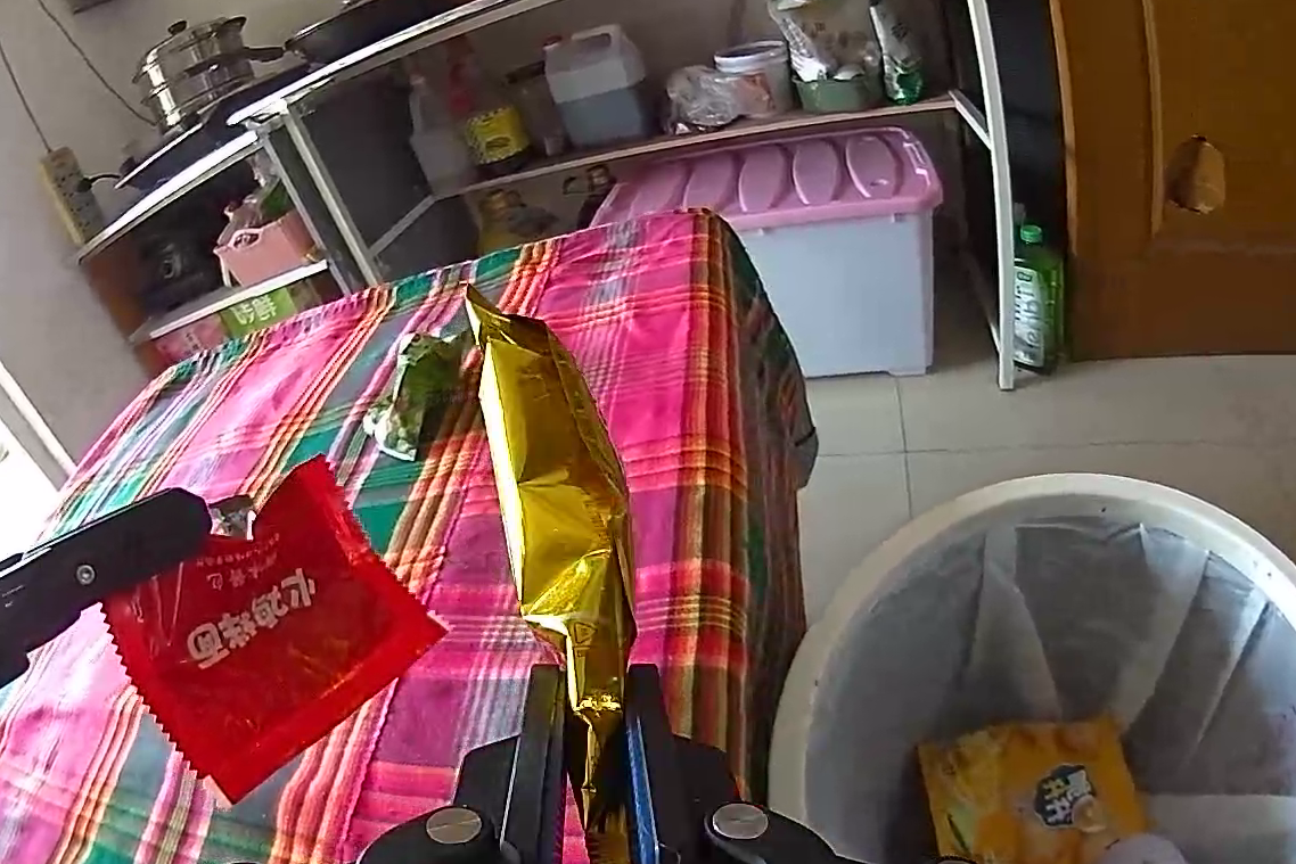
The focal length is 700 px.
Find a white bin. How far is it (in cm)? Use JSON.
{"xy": [1060, 593], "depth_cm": 26.5}
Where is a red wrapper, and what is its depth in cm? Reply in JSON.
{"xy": [263, 640], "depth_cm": 17.8}
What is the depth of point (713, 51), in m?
1.055
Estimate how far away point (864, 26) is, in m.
0.841
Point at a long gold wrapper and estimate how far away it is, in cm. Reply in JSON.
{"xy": [562, 485], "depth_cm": 12.9}
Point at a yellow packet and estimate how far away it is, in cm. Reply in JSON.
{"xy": [1042, 799], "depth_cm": 26.3}
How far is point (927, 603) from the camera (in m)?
0.267
